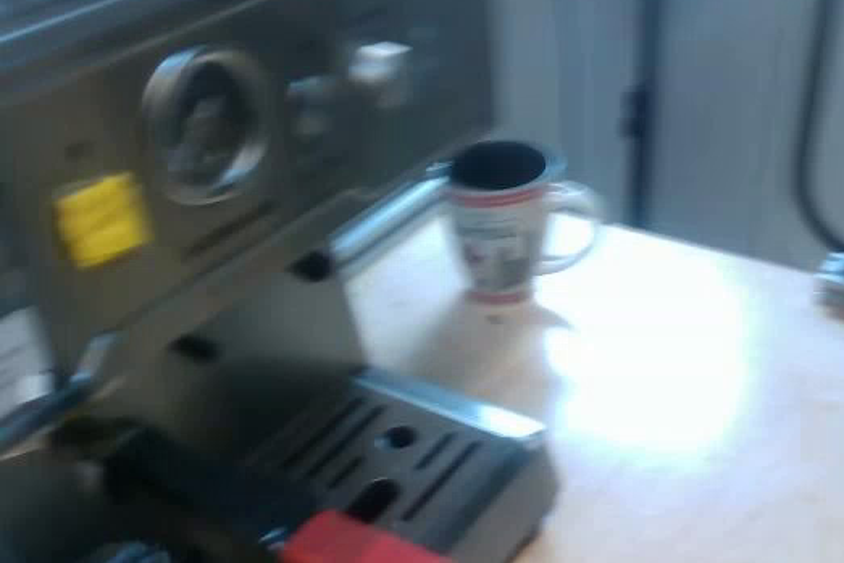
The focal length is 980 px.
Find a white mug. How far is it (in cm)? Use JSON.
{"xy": [504, 221], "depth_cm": 66.4}
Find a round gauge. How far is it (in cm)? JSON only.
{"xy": [208, 121], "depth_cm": 28.1}
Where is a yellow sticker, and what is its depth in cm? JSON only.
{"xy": [99, 218], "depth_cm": 25.6}
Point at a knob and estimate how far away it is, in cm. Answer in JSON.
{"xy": [375, 73], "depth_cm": 32.9}
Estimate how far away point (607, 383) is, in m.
0.638
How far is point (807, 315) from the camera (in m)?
0.692
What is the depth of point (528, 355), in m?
0.666
